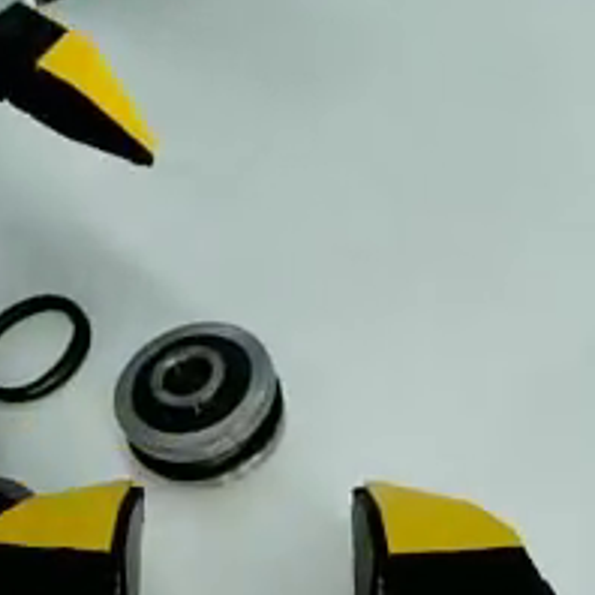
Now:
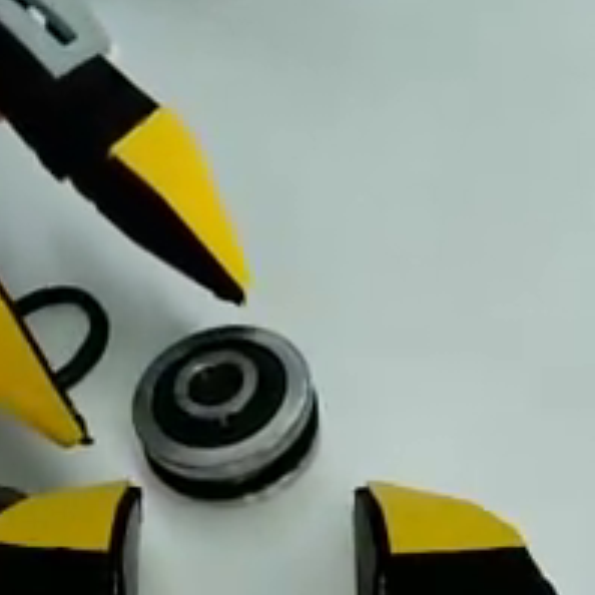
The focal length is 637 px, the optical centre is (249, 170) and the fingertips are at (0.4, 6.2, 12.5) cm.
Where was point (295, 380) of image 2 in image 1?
[259, 368]
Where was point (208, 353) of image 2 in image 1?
[180, 348]
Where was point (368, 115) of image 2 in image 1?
[328, 116]
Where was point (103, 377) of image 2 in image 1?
[87, 376]
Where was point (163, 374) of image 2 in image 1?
[141, 369]
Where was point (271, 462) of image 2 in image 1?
[242, 442]
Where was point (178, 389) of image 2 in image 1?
[154, 381]
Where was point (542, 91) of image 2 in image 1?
[499, 86]
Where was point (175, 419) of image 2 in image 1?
[152, 408]
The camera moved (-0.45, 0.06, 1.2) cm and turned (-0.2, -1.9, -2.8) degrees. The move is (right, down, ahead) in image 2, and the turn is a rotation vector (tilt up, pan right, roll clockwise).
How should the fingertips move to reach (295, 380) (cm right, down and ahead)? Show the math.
Match in image 1: (259, 368)
Lens distortion: too large to triangulate
Depth ≈ 13.2 cm
Right of the camera ≈ 1.0 cm
Down from the camera ≈ 4.5 cm
From the fingertips = (right, down, depth) − fingertips = (1.0, 4.5, 13.2) − (0.4, 6.2, 12.5) = (0.6, -1.7, 0.7) cm
Between the fingers? maybe
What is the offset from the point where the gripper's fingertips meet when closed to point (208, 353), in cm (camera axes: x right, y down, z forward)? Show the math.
Match in image 1: (180, 348)
Lens distortion: too large to triangulate
Depth ≈ 14.5 cm
Right of the camera ≈ -1.0 cm
Down from the camera ≈ 4.3 cm
From the fingertips = (right, down, depth) − fingertips = (-1.0, 4.3, 14.5) − (0.4, 6.2, 12.5) = (-1.4, -1.9, 2.0) cm
Between the fingers? no
